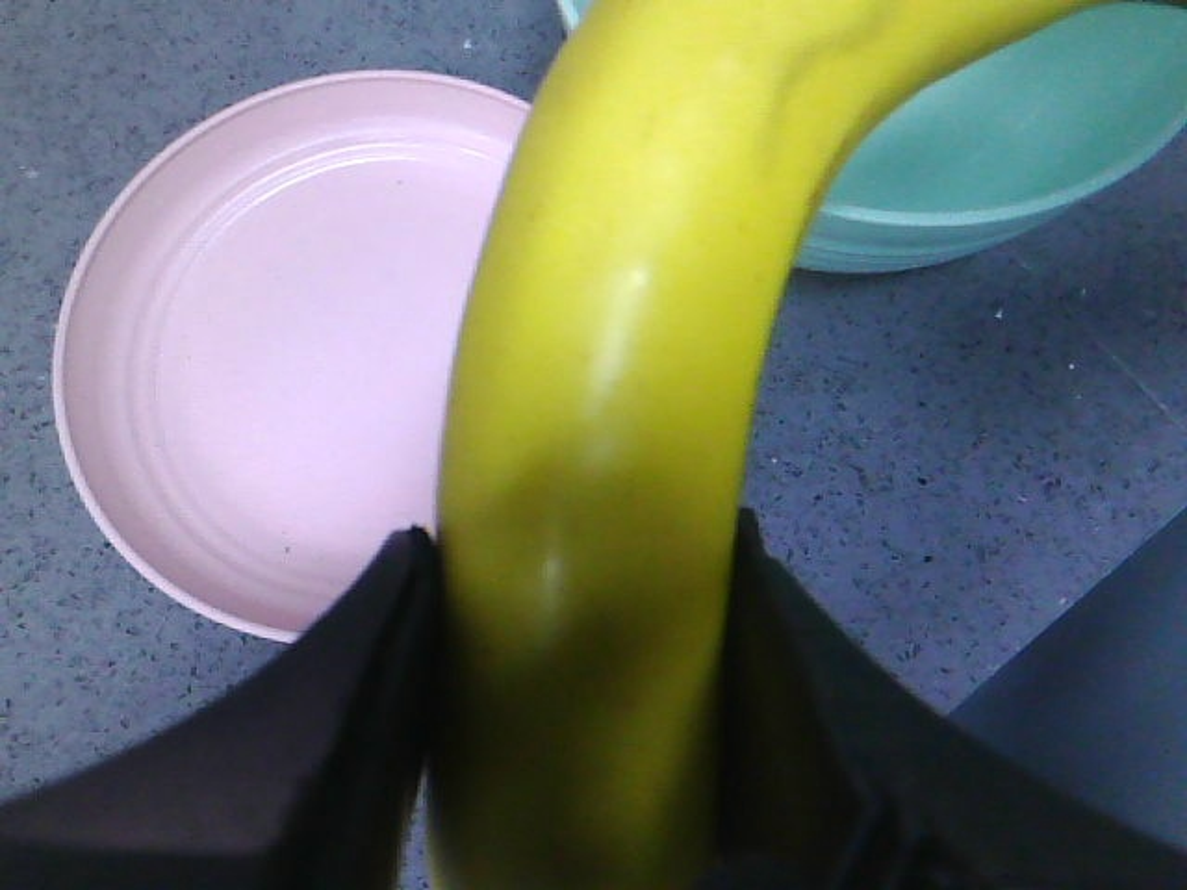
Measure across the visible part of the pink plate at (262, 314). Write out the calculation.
Actual span ≈ 18.6 cm
Opposite edges: (201, 612), (324, 79)
Apparent span = √((324 - 201)² + (612 - 79)²) = 547 px
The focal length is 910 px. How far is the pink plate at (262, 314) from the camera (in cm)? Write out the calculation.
Distance = focal length · actual span / apparent span = 910 · 18.6 / 547 = 30.9 cm
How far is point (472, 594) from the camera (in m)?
0.11
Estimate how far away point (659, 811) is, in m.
0.11
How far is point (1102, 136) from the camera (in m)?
0.28
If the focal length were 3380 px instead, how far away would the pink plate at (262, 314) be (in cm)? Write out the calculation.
Distance = focal length · actual span / apparent span = 3380 · 18.6 / 547 = 114.9 cm
